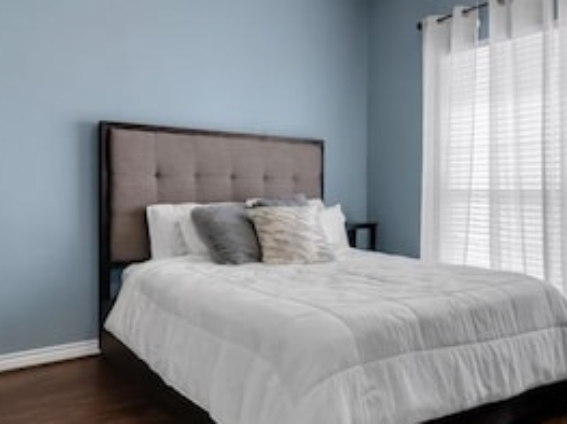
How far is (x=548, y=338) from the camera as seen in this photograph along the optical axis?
224cm

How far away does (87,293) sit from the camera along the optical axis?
3.34 m

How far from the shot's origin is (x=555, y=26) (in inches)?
118

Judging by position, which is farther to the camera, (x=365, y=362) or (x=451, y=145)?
(x=451, y=145)

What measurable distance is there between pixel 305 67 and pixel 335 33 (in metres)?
0.44

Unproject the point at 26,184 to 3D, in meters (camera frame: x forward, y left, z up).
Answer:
(3.13, 1.37, 0.16)

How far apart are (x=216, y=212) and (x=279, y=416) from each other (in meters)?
1.62

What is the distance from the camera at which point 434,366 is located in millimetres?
1848

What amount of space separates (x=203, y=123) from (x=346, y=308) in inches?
85.4

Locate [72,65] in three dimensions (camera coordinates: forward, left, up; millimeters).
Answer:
(3220, 1174, 833)

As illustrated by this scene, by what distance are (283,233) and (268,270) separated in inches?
12.1

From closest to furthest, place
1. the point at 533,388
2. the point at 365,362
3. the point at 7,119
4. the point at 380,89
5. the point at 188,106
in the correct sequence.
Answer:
the point at 365,362, the point at 533,388, the point at 7,119, the point at 188,106, the point at 380,89

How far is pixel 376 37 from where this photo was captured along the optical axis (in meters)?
4.44

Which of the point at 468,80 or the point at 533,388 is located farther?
the point at 468,80

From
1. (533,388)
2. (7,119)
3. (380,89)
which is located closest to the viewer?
(533,388)

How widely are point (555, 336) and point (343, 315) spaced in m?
1.08

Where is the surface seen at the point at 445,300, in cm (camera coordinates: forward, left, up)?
(201, -60, -32)

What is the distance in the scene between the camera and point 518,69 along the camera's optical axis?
323 cm

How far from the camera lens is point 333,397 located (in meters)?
1.59

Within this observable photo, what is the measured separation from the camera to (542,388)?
2289mm

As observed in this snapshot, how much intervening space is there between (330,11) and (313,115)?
85 centimetres

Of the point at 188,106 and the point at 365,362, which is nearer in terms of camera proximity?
the point at 365,362

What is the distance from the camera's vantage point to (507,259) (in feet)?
11.0
